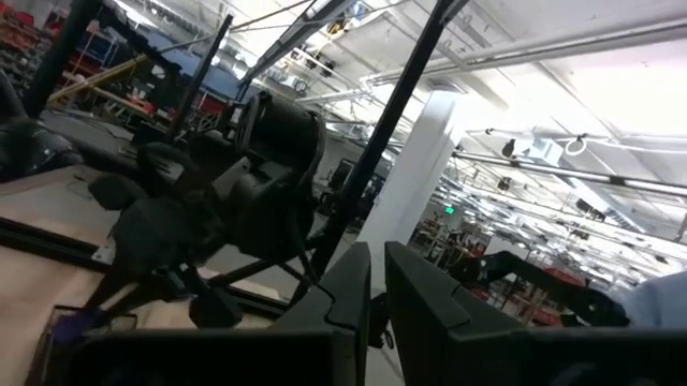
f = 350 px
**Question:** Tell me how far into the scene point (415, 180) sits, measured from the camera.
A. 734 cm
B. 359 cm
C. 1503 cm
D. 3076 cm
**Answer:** B

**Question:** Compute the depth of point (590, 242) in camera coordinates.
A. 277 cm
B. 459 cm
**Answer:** B

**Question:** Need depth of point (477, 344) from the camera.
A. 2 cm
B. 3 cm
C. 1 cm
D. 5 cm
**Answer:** D

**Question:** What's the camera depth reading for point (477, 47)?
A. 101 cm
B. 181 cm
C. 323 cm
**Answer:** C

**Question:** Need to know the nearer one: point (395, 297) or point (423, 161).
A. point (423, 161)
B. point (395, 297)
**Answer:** B

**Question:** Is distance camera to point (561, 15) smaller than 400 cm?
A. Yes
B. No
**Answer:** A

